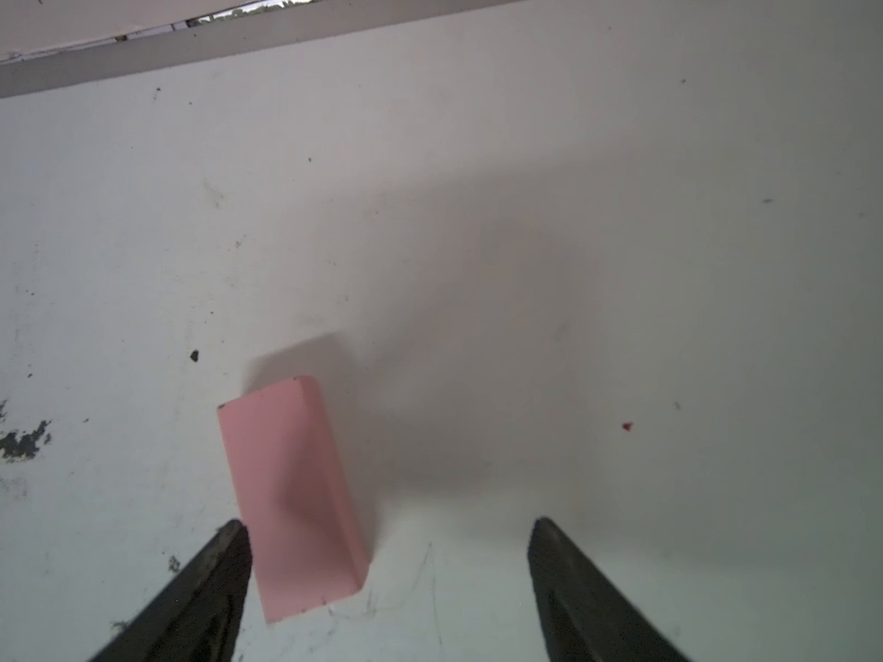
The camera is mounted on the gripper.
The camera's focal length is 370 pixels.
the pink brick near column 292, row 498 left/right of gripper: left
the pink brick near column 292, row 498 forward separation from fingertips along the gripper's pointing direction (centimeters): 1.4
